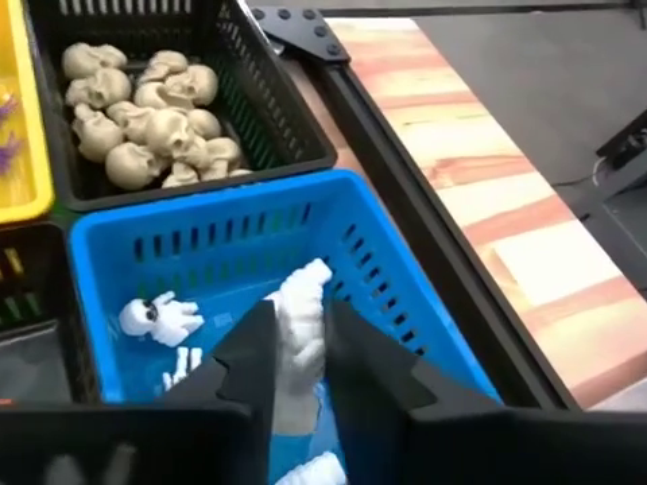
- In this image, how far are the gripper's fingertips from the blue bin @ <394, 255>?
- Approximately 0.065 metres.
